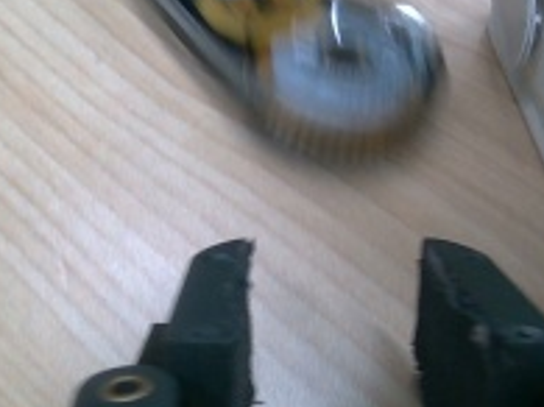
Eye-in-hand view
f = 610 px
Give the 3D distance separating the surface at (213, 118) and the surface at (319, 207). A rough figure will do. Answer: 3 centimeters
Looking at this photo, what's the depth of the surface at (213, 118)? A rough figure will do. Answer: 15 centimeters
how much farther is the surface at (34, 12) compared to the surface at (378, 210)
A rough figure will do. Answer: 3 centimeters
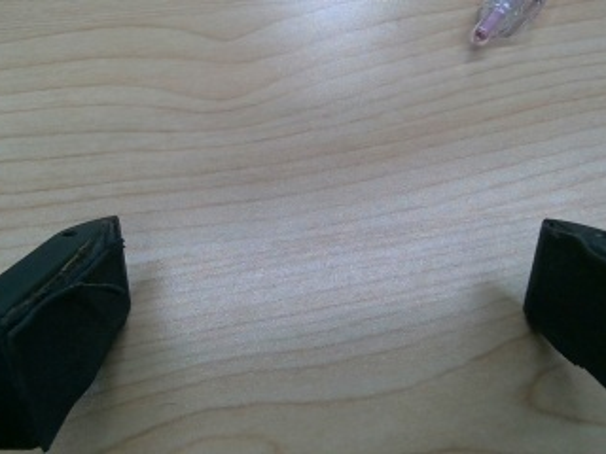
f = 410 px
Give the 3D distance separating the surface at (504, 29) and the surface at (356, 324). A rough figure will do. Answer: 11 centimeters
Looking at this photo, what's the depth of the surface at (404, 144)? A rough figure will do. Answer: 12 centimeters
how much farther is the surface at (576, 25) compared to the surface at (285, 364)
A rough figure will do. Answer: 5 centimeters
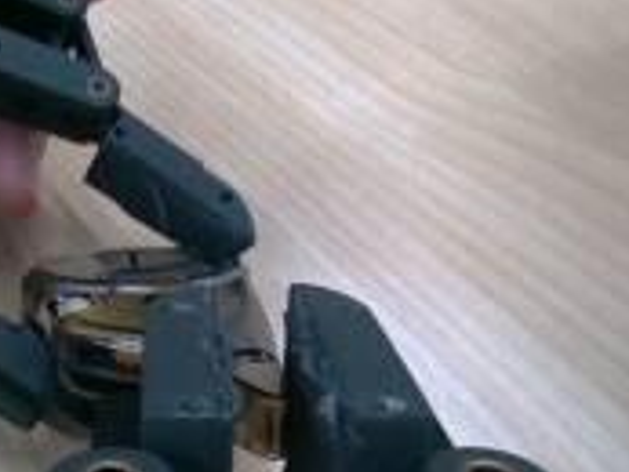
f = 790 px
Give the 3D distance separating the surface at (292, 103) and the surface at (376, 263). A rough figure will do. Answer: 7 centimeters
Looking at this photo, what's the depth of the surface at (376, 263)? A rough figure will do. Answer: 20 centimeters
